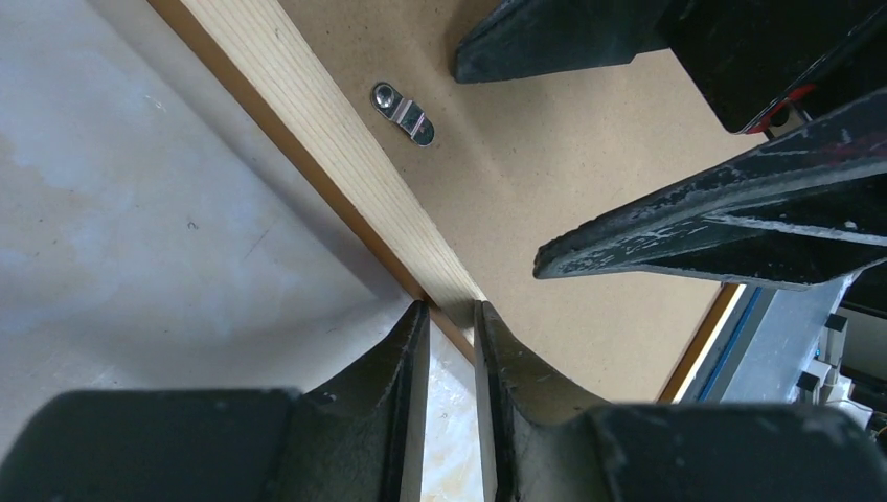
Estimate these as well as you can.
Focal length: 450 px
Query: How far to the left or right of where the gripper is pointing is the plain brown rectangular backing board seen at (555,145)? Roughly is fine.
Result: It's 0.04 m right.
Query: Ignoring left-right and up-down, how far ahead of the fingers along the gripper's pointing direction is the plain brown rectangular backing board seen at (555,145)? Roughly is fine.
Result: 0.06 m or so.
